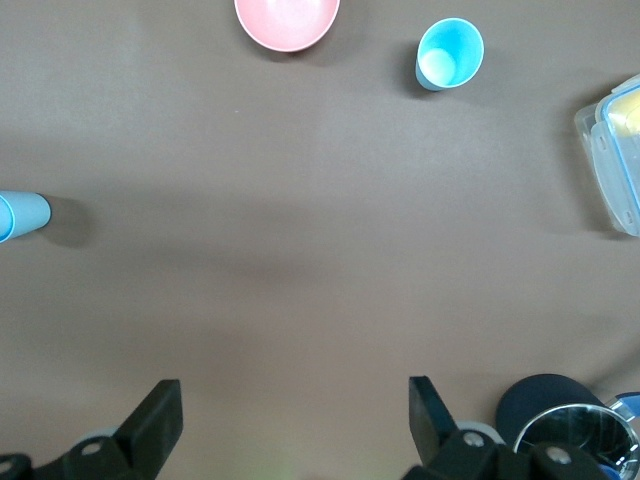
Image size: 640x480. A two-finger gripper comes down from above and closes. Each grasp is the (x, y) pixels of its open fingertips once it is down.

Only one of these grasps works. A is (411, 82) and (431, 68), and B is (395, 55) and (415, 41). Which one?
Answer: A

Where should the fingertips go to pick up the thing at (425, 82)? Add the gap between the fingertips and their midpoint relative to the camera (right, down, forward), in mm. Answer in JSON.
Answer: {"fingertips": [[416, 86], [431, 72]], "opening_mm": 26, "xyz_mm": [131, -210, 498]}

